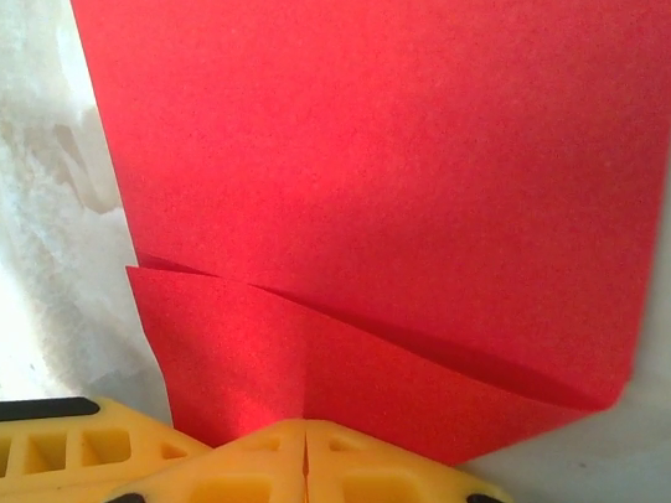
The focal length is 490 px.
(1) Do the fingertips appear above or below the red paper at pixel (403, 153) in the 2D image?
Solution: Below
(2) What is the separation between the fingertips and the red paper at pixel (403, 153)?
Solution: About 5.9 centimeters
